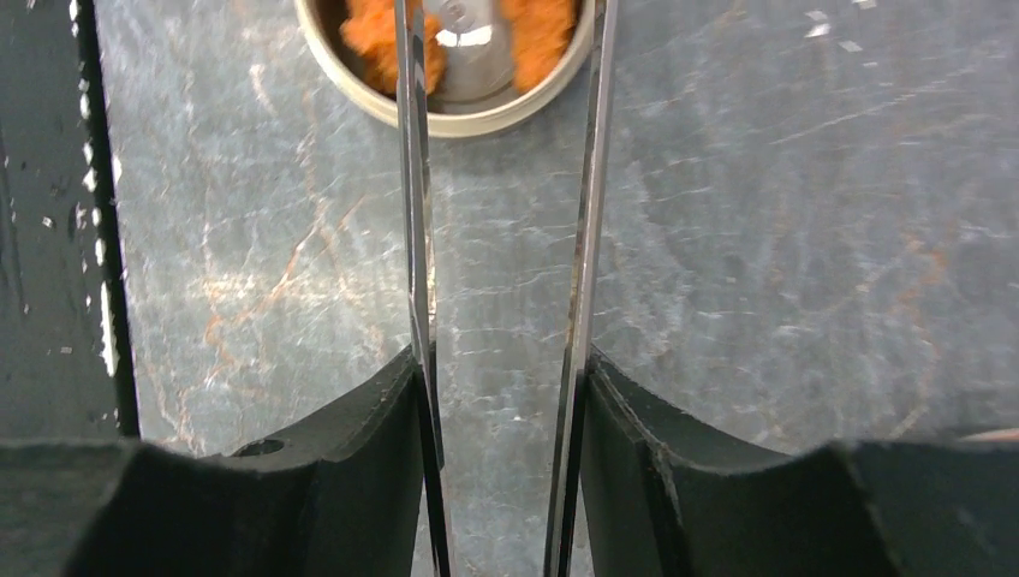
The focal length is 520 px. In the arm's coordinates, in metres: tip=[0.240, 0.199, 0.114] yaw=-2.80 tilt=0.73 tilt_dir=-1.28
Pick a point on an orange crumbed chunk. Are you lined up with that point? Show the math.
Orange crumbed chunk: at (369, 29)
Going straight down, the gripper lands at: (492, 290)
Gap right in the image: about -0.047 m
Gap up in the image: about 0.106 m
Image right, in the arm's axes = (cos(yaw), sin(yaw)) = (cos(-2.80), sin(-2.80)) = (-0.942, -0.335)
Image up, in the arm's axes = (-sin(yaw), cos(yaw)) = (0.335, -0.942)
Move = gap right * image right + gap up * image up = -0.047 * (-0.942, -0.335) + 0.106 * (0.335, -0.942) = (0.080, -0.084) m
Target = tip + move = (0.240, 0.199) + (0.080, -0.084) = (0.320, 0.115) m
Length of the move = sqrt(0.080^2 + (-0.084)^2) = 0.116 m
Lined up (within 0.02 m)? 0.116 >= 0.02, so no
